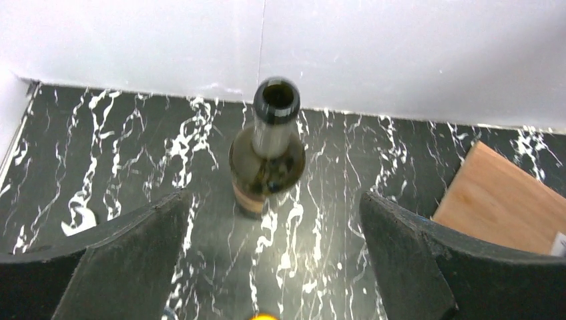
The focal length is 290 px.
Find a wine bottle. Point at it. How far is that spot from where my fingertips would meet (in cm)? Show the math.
Where the fingertips would meet: pixel (273, 197), depth ≈ 14.9 cm
Wine bottle: pixel (265, 148), depth ≈ 21.9 cm
Ahead = object depth - fingertip depth = 21.9 - 14.9 = 7.0 cm
Right of the fingertips ≈ -0.7 cm
Down from the fingertips ≈ -2.9 cm
Straight-line distance = √(ahead² + right² + down²) = √(7.0² + (-0.7)² + (-2.9)²) = 7.6 cm
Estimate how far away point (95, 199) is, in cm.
42.3
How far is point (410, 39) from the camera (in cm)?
34.9
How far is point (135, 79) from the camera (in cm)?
45.5
